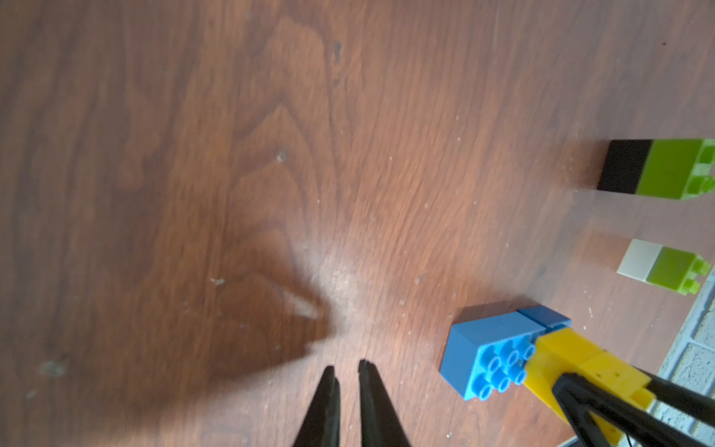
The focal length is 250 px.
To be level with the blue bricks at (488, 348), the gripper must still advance 1.1 in.
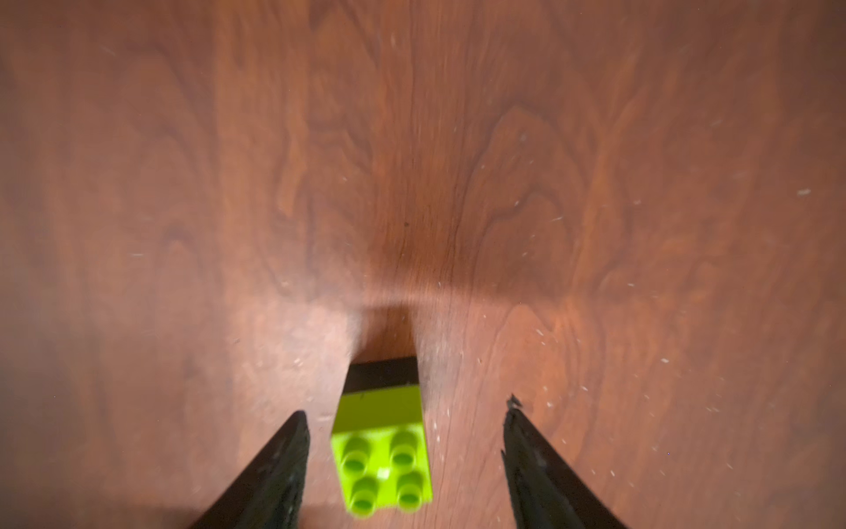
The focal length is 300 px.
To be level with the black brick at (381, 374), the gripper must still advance 1.1 in.
